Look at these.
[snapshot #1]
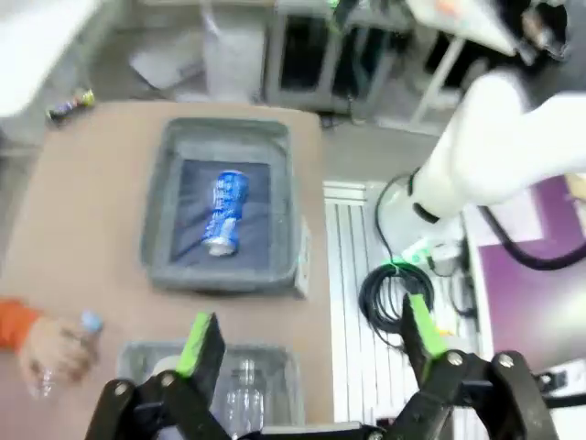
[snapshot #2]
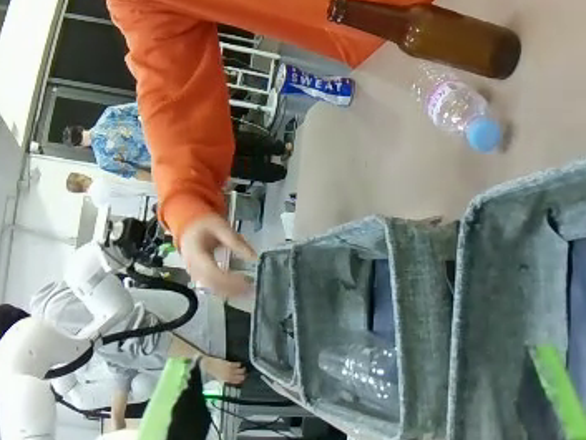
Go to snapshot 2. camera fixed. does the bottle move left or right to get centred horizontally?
left

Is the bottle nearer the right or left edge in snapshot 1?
left

